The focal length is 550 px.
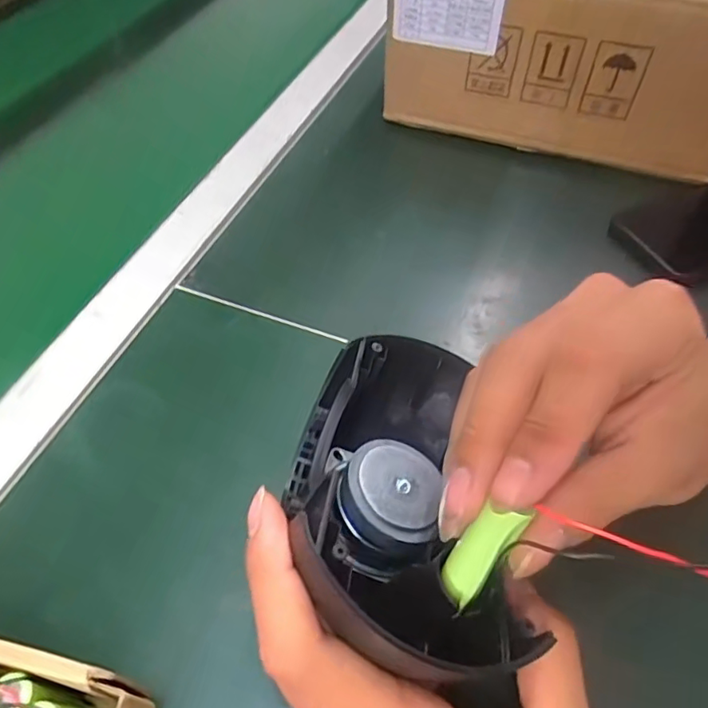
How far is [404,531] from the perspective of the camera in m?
0.204

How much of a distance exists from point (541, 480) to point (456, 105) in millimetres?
379

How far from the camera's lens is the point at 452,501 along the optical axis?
0.550 ft

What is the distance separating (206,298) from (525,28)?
29.6 cm

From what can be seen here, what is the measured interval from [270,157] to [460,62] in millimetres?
173

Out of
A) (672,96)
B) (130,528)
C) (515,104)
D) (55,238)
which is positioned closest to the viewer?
(130,528)

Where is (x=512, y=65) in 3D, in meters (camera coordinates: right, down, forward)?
(0.119, -0.216, 0.408)

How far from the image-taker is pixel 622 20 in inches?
14.18

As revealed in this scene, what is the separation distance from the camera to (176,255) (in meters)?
0.384

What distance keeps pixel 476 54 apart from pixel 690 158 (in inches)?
6.98

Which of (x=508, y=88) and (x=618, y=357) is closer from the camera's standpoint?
(x=618, y=357)

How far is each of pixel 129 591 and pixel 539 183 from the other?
423mm

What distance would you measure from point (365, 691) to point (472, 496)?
0.210ft

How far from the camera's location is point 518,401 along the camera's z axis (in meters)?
0.166

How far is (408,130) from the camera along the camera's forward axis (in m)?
0.486

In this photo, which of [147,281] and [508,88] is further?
[508,88]

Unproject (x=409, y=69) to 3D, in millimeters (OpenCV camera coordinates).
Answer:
(44, -230, 440)

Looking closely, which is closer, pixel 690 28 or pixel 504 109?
pixel 690 28

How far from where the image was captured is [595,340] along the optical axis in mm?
161

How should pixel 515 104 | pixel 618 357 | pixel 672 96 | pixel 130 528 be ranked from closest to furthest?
pixel 618 357 → pixel 130 528 → pixel 672 96 → pixel 515 104

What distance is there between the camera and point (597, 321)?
0.169m

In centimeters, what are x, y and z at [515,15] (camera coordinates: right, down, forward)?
(11.4, -23.9, 38.4)

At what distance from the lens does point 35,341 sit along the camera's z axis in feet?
2.703
